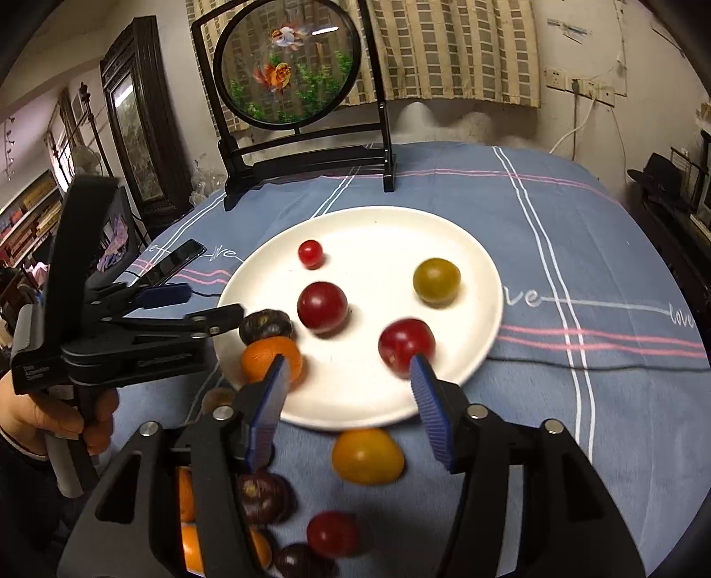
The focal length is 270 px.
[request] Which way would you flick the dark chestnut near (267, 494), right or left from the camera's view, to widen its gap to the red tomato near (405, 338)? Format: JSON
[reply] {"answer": "left"}
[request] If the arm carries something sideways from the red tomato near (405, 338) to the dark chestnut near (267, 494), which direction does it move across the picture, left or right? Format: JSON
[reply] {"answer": "left"}
